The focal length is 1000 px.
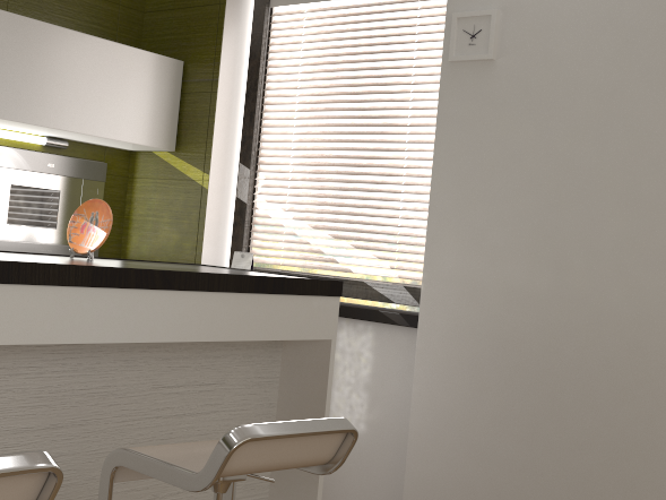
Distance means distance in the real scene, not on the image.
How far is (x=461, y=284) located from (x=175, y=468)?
1762 mm

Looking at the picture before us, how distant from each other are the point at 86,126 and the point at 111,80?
0.25 m

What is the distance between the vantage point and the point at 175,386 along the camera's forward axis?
3.04m

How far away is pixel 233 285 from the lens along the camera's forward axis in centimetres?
291

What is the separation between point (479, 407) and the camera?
3588mm

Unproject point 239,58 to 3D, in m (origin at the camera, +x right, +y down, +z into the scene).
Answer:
(-0.44, -0.91, 4.69)

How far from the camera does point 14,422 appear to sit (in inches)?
101

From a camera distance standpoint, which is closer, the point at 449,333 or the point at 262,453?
the point at 262,453

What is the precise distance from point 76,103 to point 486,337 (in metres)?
1.99

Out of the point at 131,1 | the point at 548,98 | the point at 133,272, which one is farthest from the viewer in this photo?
the point at 131,1

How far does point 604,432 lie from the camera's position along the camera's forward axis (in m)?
3.32

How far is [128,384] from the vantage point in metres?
2.89

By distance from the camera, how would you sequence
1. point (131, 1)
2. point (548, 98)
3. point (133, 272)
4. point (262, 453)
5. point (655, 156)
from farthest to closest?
1. point (131, 1)
2. point (548, 98)
3. point (655, 156)
4. point (133, 272)
5. point (262, 453)

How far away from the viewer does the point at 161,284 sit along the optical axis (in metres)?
2.67

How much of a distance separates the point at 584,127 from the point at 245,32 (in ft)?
6.27

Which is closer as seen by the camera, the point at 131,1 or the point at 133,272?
the point at 133,272

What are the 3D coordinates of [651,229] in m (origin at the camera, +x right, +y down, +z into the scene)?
(1.01, -0.07, 3.26)

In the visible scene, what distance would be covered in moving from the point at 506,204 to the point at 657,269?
57cm

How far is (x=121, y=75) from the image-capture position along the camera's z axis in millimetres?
4411

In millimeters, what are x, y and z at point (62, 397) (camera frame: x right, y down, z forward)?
(-734, 401, 2697)

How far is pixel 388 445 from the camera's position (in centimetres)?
394

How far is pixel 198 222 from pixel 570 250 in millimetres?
1854

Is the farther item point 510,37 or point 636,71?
point 510,37
